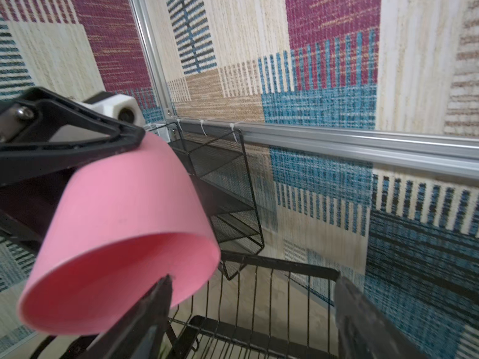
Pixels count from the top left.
To aim at the opaque pink tumbler at (x=129, y=230), where should the TCP go, across and up or down? Measure in millimeters. Digits only. Count right and up as positive.
Answer:
-52, +28
